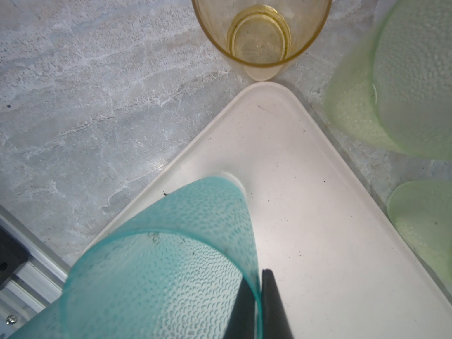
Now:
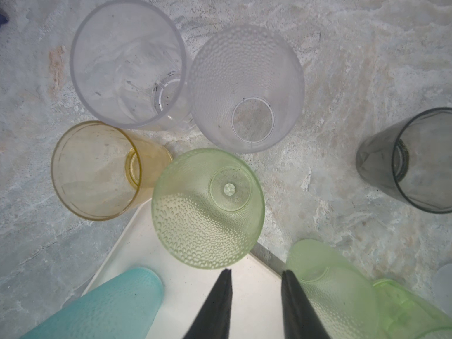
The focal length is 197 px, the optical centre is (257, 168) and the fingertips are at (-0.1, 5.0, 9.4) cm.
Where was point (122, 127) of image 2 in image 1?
out of view
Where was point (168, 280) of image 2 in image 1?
[249, 193]
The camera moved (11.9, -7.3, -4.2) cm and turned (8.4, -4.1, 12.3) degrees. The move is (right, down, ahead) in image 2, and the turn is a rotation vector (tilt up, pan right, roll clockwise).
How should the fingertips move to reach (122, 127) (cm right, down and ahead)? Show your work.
Match in image 1: out of view, so can't triangulate
Depth ≈ 14.3 cm
Right of the camera ≈ -9.8 cm
Down from the camera ≈ -2.8 cm
Offset = (right, down, depth) - fingertips = (-9.8, -2.8, 14.3) - (-0.1, 5.0, 9.4) = (-9.7, -7.8, 4.9) cm
If I closed now, would that point be between the fingertips? no
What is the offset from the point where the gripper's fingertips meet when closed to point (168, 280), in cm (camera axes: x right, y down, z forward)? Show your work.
Match in image 1: (249, 193)
Lens distortion: small
With the camera's turn undone = (249, 193) rotated by (-8.4, 4.1, -12.3) degrees = (272, 223)
Disparity in x = 272 - 168 = 104 px
Pixels from centre = 272 - 257 = 15 px
Depth = (focal length * move right - pixels from centre * move ahead) / disparity = (197 * 11.9 - 15 * (-4.2)) / 104 = (2344.3 - (-63)) / 104 = 2407.3 / 104 = 23.1 cm
Right of the camera ≈ -10.4 cm
Down from the camera ≈ 12.3 cm
Offset = (right, down, depth) - fingertips = (-10.4, 12.3, 23.1) - (-0.1, 5.0, 9.4) = (-10.3, 7.3, 13.7) cm
If I closed now, would that point be between the fingertips? no
